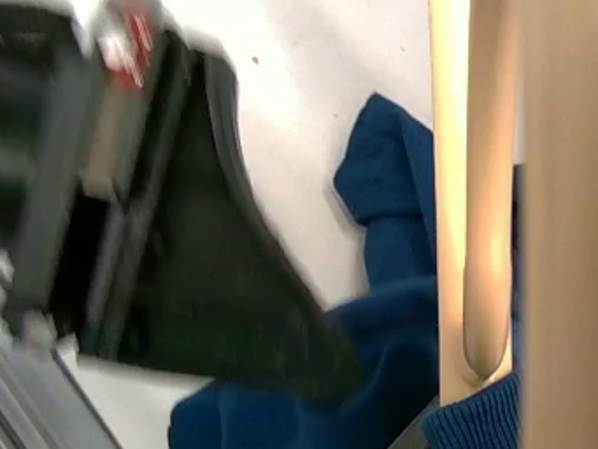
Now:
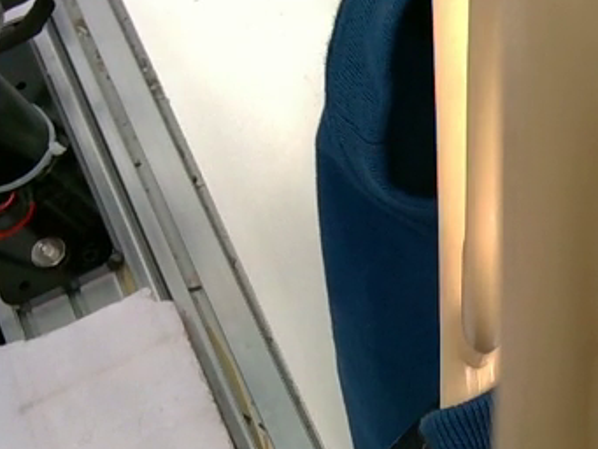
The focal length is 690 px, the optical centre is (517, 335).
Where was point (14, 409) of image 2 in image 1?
out of view
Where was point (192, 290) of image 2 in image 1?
out of view
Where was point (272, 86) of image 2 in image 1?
hidden
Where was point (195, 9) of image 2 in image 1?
hidden
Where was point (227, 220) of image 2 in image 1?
[93, 392]
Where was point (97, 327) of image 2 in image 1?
out of view
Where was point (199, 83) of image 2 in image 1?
hidden
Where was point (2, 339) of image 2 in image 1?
out of view
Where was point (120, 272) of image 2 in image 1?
out of view
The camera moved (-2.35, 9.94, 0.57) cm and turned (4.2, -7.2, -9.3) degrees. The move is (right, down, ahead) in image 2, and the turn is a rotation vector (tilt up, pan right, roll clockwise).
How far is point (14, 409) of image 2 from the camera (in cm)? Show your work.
Same point in image 1: out of view, so can't triangulate
Depth ≈ 38.5 cm
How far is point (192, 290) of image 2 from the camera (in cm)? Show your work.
Same point in image 1: out of view, so can't triangulate
Depth ≈ 41.8 cm
